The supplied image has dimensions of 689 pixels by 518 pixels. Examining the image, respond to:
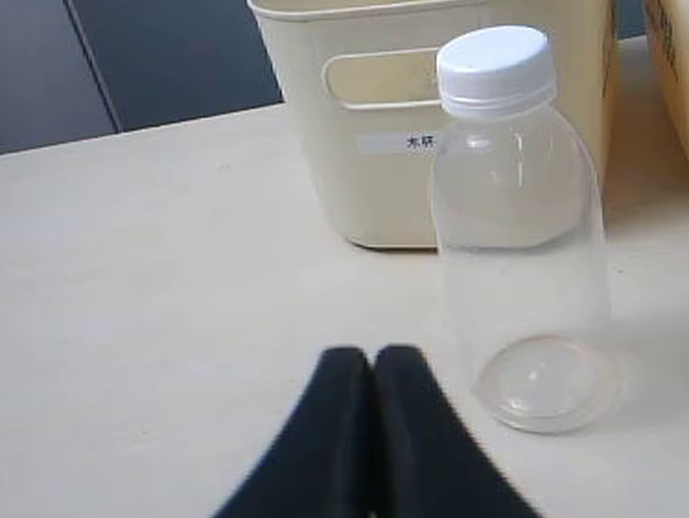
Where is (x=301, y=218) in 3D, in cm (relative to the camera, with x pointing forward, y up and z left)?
(56.9, 2.6, 2.7)

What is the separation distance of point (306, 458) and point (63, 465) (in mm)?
369

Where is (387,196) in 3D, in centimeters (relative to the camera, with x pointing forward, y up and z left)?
(48.4, 3.4, -2.3)

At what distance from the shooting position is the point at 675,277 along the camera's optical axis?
1.463 feet

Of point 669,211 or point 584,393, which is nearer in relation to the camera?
point 584,393

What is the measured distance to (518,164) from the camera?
318mm

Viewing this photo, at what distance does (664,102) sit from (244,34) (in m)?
0.582

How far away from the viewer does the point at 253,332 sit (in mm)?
481

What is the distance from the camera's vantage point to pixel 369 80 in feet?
1.902

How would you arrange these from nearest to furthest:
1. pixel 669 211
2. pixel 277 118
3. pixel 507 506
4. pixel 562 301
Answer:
pixel 507 506 < pixel 562 301 < pixel 669 211 < pixel 277 118

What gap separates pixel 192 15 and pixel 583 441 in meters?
0.787

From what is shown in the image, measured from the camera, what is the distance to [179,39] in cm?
104.2

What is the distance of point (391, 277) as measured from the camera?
49.6 centimetres

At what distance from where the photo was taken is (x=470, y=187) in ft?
1.065

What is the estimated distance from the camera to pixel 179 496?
396 millimetres

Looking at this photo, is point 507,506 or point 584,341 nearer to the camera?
point 507,506

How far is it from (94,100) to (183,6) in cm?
16.7
